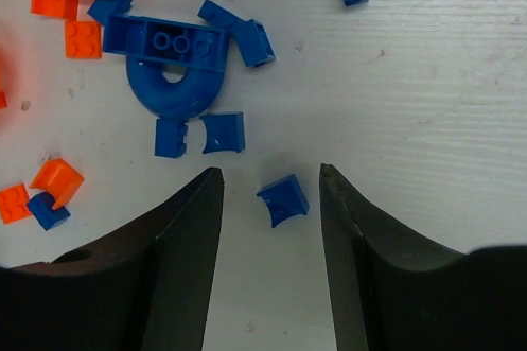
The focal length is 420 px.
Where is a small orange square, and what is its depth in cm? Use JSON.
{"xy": [82, 33], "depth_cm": 17.9}
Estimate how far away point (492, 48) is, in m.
0.157
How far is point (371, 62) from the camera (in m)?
0.164
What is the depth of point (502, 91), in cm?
15.8
